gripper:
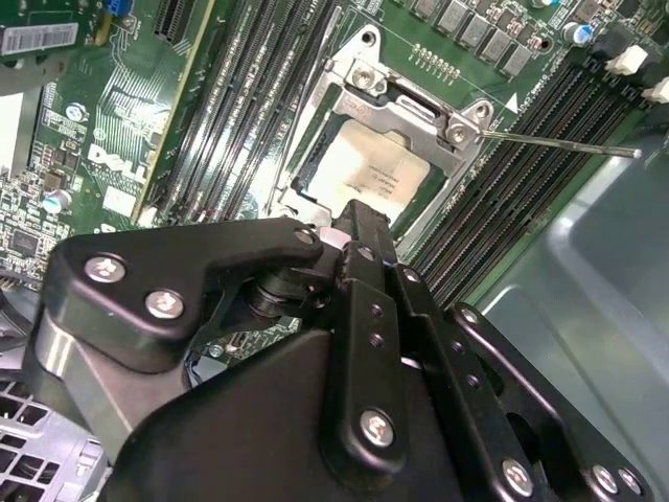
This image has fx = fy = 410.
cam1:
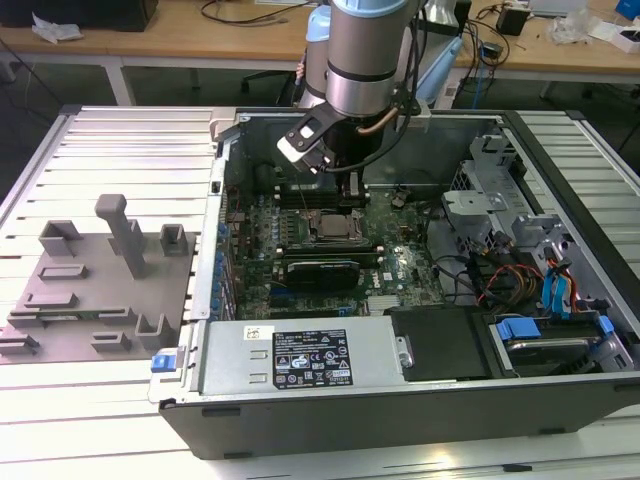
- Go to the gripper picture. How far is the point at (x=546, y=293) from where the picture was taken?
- approx. 18.8 centimetres
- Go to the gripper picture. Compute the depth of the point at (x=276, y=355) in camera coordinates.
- approx. 7.6 centimetres
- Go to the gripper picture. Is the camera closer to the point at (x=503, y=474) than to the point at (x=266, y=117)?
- yes
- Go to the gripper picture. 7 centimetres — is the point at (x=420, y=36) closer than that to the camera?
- no
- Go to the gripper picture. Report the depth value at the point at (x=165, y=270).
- approx. 7.6 centimetres
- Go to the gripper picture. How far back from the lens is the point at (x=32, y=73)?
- approx. 12.8 centimetres
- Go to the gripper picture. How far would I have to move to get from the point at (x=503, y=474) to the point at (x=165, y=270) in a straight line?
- approx. 6.7 centimetres
